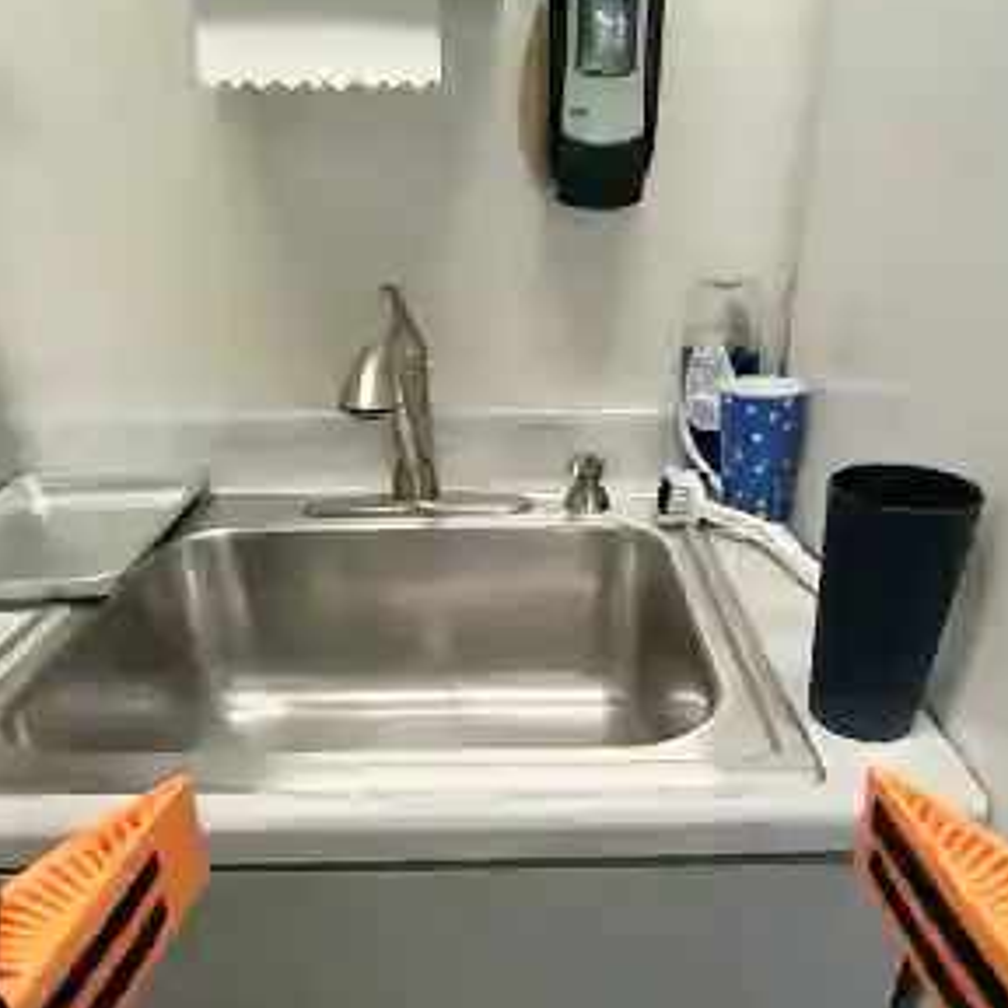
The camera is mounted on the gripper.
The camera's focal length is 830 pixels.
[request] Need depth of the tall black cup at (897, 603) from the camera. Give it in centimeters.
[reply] 50.6 centimeters
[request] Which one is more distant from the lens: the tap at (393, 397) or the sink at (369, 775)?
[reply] the tap
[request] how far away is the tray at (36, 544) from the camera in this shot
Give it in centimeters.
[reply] 84.4 centimeters
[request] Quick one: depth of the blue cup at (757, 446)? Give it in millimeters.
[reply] 828 millimeters
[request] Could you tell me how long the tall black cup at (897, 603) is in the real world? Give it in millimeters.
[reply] 178 millimeters
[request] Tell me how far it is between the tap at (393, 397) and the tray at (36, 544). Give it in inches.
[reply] 17.0 inches
